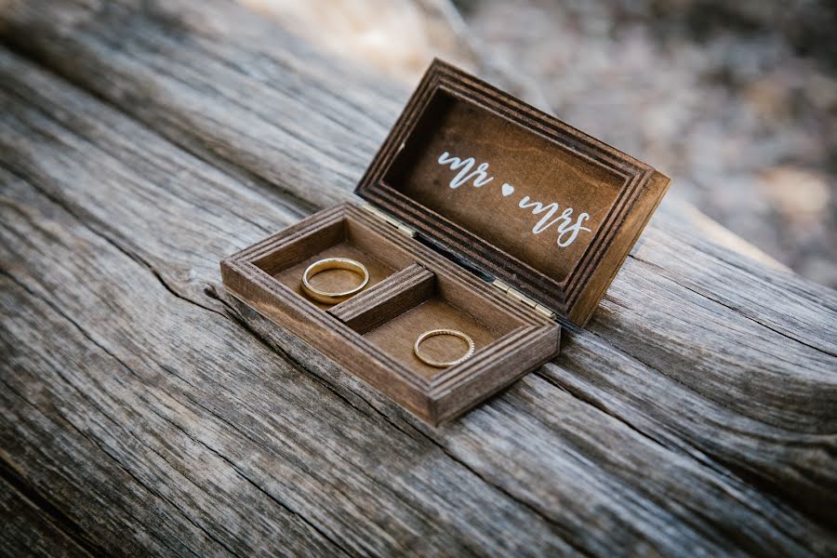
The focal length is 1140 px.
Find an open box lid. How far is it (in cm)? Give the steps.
Position in the image: (511, 191)
Endpoints: (391, 129), (629, 249)
Span in pixels = √((629 - 391)² + (249 - 129)²) = 267 px
True span ≈ 8.2 cm
Depth = focal length × true span / span in pixels = 1140 × 8.2 / 267 = 35.0 cm
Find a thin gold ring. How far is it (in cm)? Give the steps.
Position in the image: (333, 266)
Endpoints: (302, 286), (368, 271)
Span in pixels = √((368 - 302)² + (286 - 271)²) = 68 px
True span ≈ 2.1 cm
Depth = focal length × true span / span in pixels = 1140 × 2.1 / 68 = 35.2 cm
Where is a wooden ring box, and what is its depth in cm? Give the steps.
Position in the image: (459, 246)
Endpoints: (288, 328), (638, 161)
Span in pixels = √((638 - 288)² + (328 - 161)²) = 388 px
True span ≈ 11.8 cm
Depth = focal length × true span / span in pixels = 1140 × 11.8 / 388 = 34.7 cm
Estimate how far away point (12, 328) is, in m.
0.368
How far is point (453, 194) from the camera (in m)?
0.364
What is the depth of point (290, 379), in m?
0.340
